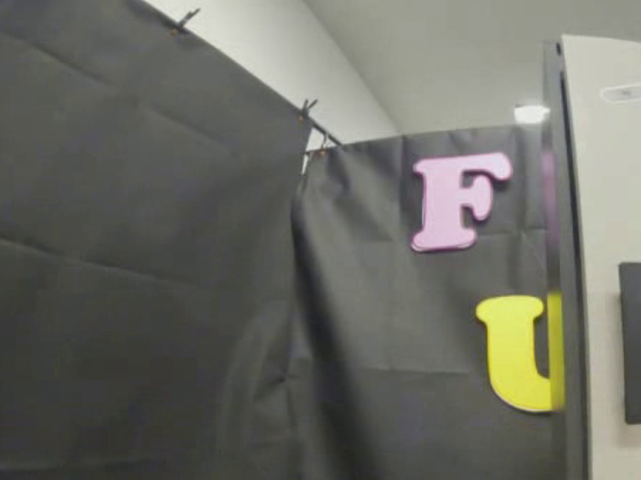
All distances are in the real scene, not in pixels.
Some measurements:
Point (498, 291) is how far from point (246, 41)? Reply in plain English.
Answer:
Around 162.1 cm, point to point.
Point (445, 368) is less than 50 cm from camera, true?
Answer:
No
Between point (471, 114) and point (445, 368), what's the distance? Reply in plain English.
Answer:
Somewhere around 268.5 cm.
